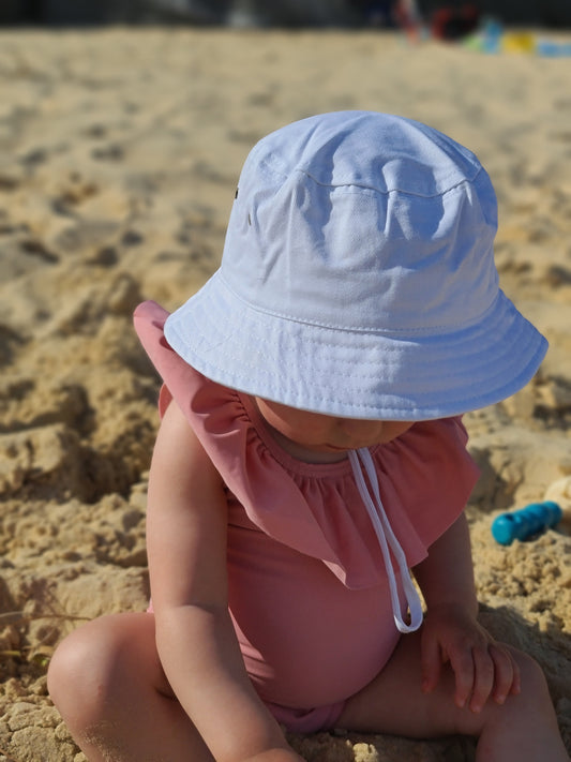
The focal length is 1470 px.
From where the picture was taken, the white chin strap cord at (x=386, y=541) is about 40.3 in away.
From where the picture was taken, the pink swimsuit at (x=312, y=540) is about 39.1 in away.
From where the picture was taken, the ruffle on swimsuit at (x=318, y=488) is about 40.4 in away.
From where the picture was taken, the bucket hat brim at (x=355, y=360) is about 35.3 in away.
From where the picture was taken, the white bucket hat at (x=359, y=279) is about 34.9 in away.
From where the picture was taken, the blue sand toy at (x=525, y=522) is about 49.7 in away.
